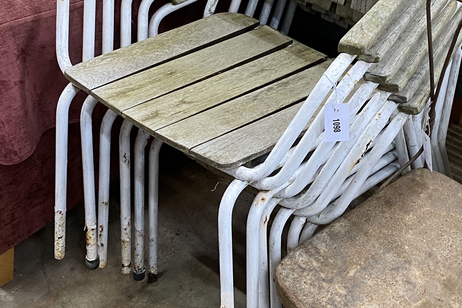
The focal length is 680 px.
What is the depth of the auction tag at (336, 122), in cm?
104.0
